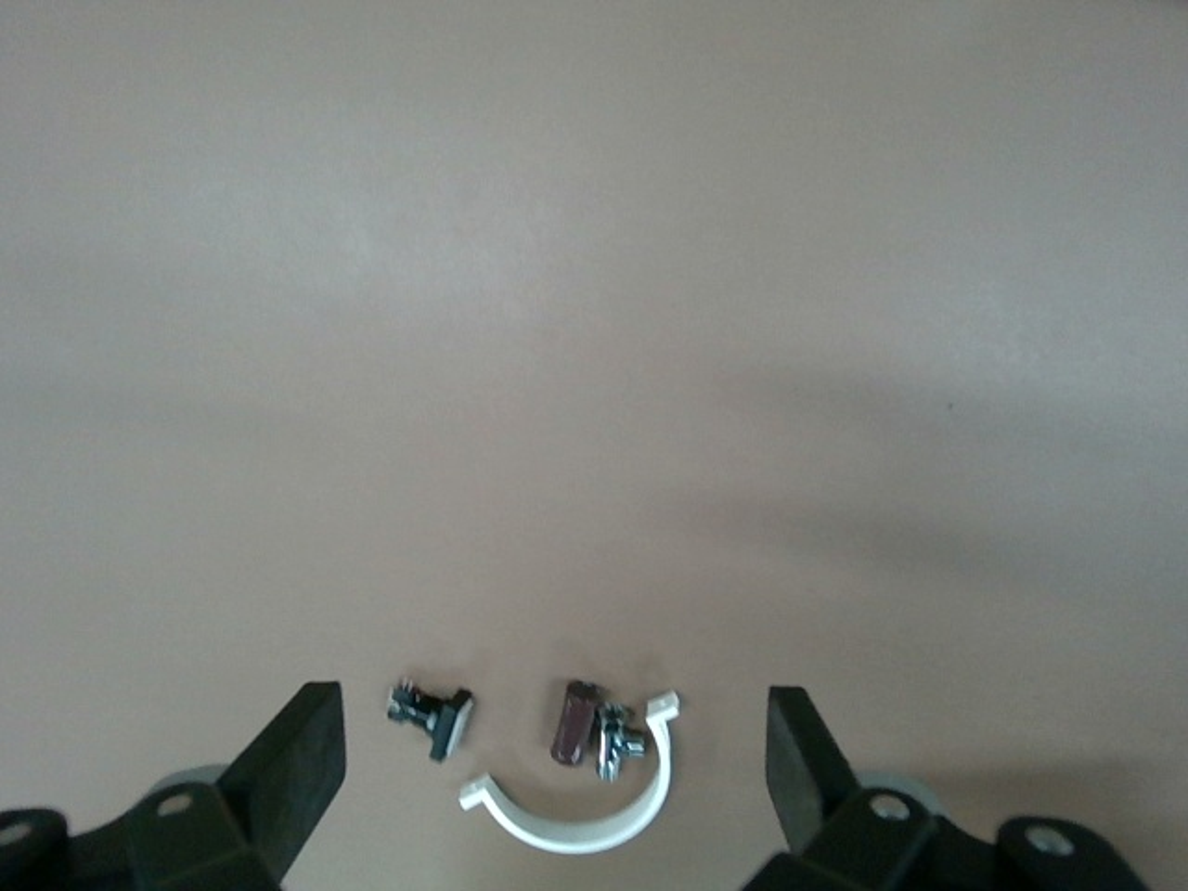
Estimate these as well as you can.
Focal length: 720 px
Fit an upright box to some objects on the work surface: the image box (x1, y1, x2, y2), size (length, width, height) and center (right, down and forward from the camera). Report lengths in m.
- black metal bolt: [388, 679, 475, 761]; [0.066, 0.049, 0.027]; [-0.134, 0.220, 0.579] m
- silver metal fitting: [596, 704, 646, 781]; [0.058, 0.037, 0.018]; [0.022, 0.238, 0.577] m
- white curved plastic piece: [458, 691, 679, 854]; [0.198, 0.101, 0.020]; [-0.002, 0.281, 0.585] m

